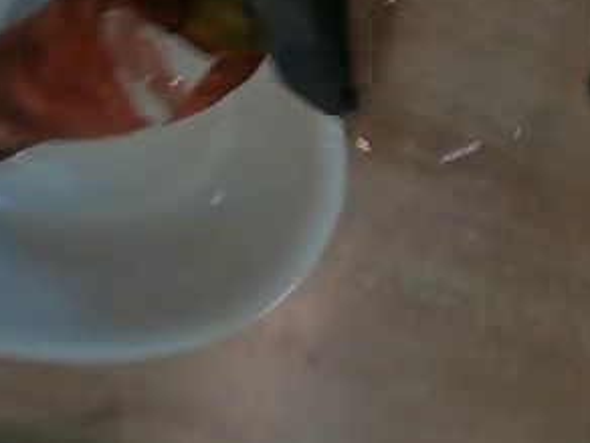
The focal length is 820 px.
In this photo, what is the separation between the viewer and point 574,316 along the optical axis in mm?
294

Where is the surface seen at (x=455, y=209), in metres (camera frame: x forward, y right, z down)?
(0.262, 0.052, -0.004)

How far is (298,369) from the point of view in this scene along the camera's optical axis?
0.35 m

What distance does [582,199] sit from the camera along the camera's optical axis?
250mm

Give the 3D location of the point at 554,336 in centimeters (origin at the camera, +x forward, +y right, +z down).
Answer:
(30.5, 9.9, 4.4)

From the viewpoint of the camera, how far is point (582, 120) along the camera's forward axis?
227 millimetres

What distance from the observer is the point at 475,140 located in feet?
0.78

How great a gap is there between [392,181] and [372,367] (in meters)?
0.11

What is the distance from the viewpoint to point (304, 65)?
0.09 metres

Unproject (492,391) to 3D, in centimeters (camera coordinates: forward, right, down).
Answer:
(34.2, 8.3, 7.1)

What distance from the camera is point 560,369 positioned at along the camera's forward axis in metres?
0.32

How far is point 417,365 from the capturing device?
1.096 ft

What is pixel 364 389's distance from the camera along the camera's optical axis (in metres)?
0.35

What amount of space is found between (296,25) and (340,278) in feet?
0.71
